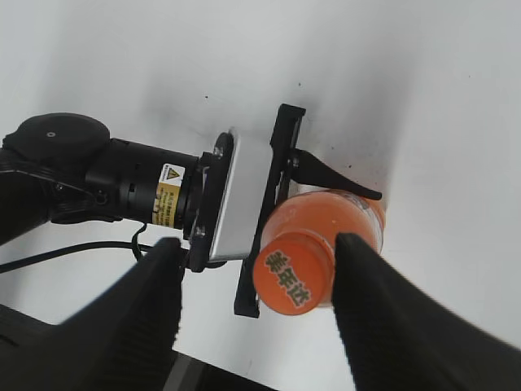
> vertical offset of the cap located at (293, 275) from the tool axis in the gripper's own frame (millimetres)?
down: 21
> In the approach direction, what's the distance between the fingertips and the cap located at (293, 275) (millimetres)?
22
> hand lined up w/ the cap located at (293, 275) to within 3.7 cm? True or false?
true
